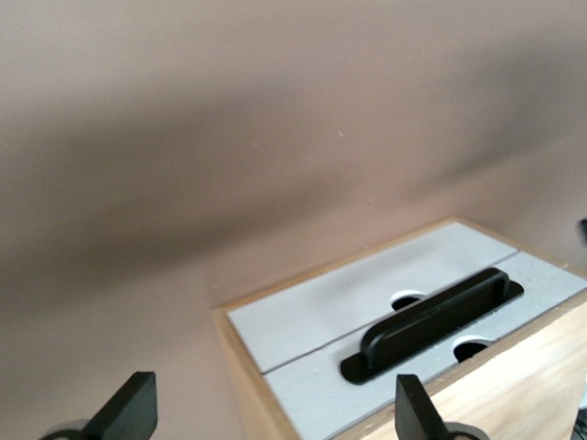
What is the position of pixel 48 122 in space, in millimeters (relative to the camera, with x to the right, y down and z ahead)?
(-182, -73, 306)

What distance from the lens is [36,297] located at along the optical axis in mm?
344

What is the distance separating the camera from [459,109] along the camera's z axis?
49.2cm

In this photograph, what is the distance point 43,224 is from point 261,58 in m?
0.229

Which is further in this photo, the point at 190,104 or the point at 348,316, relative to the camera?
the point at 348,316

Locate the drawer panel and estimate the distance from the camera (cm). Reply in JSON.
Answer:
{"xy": [321, 402], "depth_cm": 30.2}

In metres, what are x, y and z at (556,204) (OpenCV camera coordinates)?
(0.445, -0.026, 0.673)

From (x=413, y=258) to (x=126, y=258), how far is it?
12.22 inches

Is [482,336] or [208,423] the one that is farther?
[208,423]

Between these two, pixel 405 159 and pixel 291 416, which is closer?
pixel 291 416

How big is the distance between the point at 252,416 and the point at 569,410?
0.367m

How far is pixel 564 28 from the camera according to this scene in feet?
1.728

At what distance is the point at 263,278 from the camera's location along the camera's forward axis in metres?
0.446

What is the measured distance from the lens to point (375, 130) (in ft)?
1.461

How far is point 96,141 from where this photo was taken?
1.067 feet

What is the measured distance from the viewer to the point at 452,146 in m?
0.508

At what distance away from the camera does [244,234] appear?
16.39 inches

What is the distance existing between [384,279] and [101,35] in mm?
345
